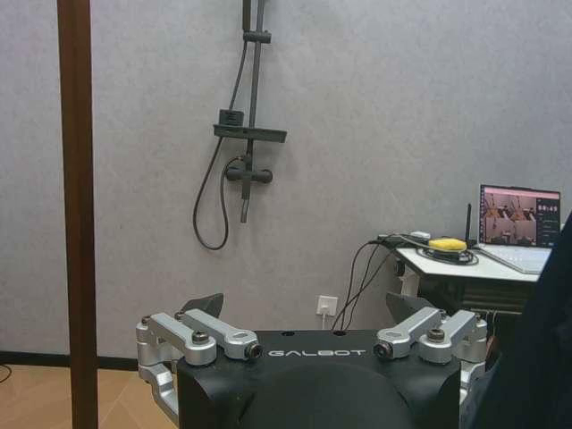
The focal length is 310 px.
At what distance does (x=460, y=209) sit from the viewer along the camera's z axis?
4.207ft

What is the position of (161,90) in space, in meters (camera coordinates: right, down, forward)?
(-0.437, -0.469, 1.170)

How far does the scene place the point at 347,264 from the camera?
1.307 metres

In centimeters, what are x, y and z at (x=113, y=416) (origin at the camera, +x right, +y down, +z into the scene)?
(-60.1, 73.5, 114.0)

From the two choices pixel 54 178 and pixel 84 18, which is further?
pixel 54 178

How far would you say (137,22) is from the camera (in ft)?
3.702

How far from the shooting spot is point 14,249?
4.079 ft

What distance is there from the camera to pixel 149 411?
115.9cm

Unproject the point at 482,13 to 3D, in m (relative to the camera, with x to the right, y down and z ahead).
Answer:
(0.770, -0.762, 1.178)

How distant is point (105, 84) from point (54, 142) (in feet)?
0.984

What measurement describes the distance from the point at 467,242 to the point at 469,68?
67.8 centimetres

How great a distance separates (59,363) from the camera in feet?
4.412

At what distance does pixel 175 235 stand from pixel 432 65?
3.941ft

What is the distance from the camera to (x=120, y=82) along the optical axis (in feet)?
3.800

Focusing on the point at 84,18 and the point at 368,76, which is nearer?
the point at 84,18

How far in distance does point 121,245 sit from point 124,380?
1.887 ft

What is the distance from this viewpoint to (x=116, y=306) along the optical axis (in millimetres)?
1307

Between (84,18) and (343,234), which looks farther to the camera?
(343,234)

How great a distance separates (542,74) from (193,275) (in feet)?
5.248

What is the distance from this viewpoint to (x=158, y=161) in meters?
1.211

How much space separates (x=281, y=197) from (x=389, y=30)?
0.749 metres
